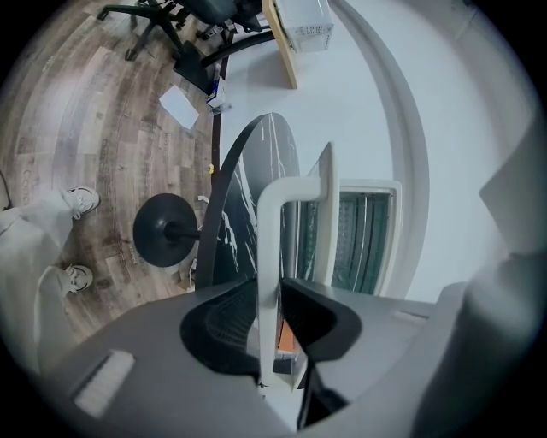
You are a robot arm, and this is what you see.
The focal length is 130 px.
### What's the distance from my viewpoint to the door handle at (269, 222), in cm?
Depth: 10 cm.

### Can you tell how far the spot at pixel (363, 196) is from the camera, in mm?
297 mm, roughly.

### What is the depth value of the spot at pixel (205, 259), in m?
It's 0.07 m away.

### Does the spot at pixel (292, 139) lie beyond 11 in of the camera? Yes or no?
yes

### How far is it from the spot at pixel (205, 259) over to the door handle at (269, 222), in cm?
Just about 5 cm.

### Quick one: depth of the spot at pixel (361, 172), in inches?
Looks like 26 in.

